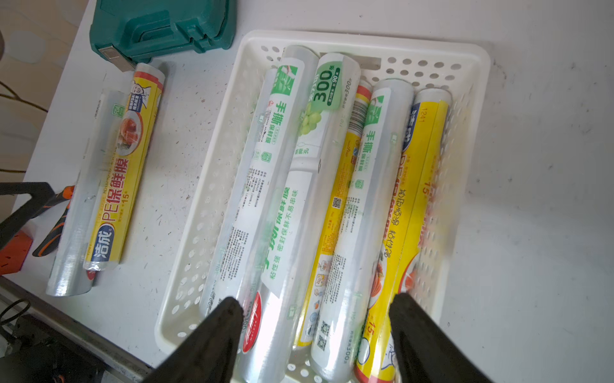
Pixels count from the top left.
so is the white perforated basket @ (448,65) left of the tool tip or what
Format: JSON -> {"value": false}
In the wrist camera's image, what's the vertical gap between the white perforated basket and the gripper's pointing direction? (in centimeters) Format: JSON Use signs: + is up. -> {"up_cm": 9}
How far does the arm still need to advance before the fingertips are even with the white perforated basket? (in centimeters) Format: JSON -> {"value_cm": 18}
